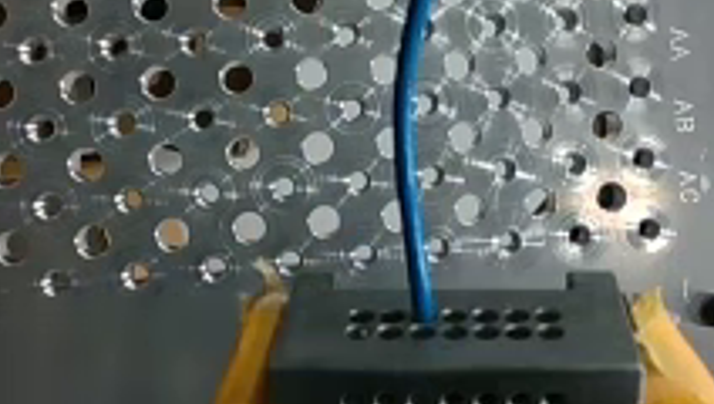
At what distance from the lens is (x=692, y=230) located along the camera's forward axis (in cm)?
27.9

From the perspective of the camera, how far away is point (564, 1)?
0.899 feet

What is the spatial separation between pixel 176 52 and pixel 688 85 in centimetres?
14.0

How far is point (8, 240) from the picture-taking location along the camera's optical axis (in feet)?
0.885

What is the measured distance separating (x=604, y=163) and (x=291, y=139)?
0.086 metres

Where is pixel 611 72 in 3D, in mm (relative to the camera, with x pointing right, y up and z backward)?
(70, 36, -276)

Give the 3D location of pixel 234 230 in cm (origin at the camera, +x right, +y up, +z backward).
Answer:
(-3.2, -0.8, -27.2)

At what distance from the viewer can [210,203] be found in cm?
27.2

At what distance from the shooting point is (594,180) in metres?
0.277

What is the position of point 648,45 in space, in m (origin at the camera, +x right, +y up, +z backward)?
(0.081, 0.044, -0.276)

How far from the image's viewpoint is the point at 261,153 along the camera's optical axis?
0.272 metres

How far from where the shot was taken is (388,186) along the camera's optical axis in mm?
274

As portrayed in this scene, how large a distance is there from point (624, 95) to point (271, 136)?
0.098 meters

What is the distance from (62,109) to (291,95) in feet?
0.192

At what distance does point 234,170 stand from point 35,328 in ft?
0.214

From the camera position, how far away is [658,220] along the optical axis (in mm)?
279

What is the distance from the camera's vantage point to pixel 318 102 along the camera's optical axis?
0.892 feet

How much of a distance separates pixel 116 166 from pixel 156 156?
0.42 inches
